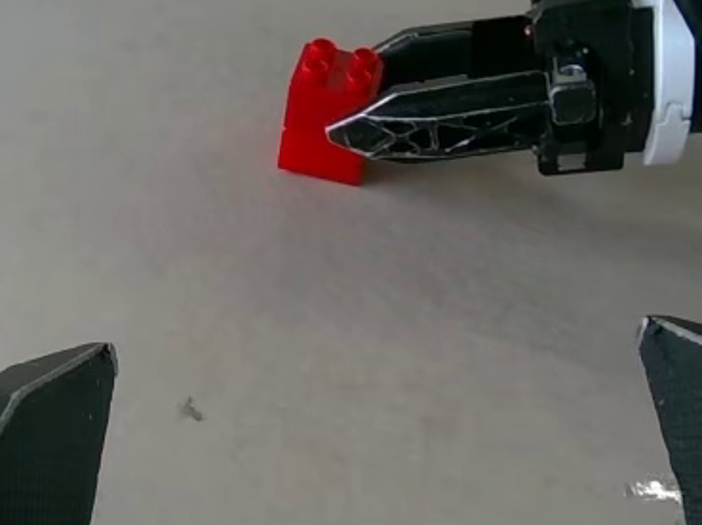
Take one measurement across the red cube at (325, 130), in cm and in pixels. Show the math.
Real size: about 4.6 cm
Opposite edges: (316, 177), (341, 50)
Apparent size = sqrt((341 - 316)^2 + (177 - 50)^2) = 129 px
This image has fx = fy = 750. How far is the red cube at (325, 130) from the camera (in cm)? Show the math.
Depth = focal length * real size / apparent size = 750 * 4.6 / 129 = 26.7 cm
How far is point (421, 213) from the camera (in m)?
0.271
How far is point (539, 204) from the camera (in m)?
0.278
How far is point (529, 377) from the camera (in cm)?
22.4
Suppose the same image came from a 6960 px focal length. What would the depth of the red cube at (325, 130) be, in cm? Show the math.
Depth = focal length * real size / apparent size = 6960 * 4.6 / 129 = 248.2 cm
